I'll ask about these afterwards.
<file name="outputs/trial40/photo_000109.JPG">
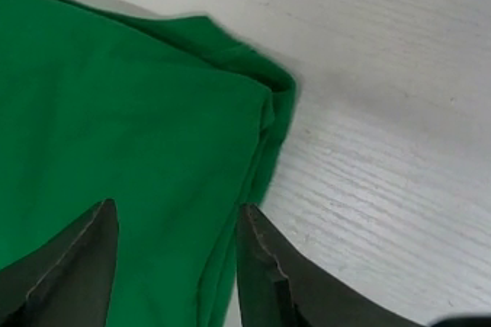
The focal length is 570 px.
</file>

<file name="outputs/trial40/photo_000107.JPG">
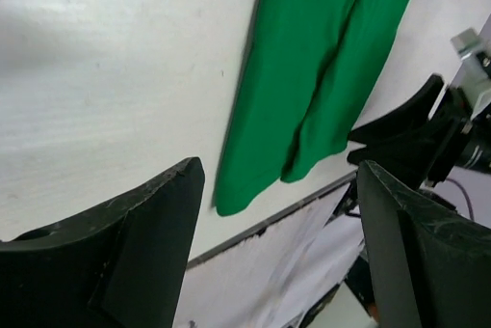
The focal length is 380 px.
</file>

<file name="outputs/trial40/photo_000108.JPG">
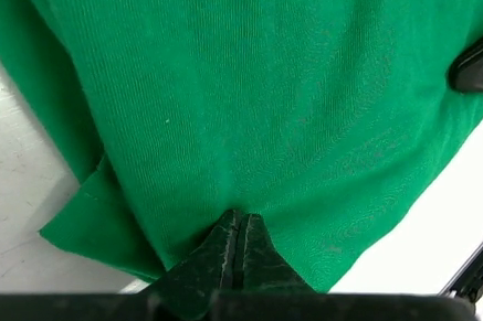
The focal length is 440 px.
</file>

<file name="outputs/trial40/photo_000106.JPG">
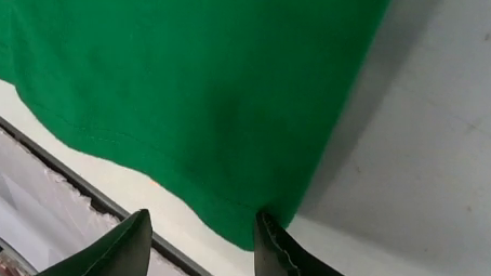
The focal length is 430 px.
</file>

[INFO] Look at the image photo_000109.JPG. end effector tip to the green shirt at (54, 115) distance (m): 0.142
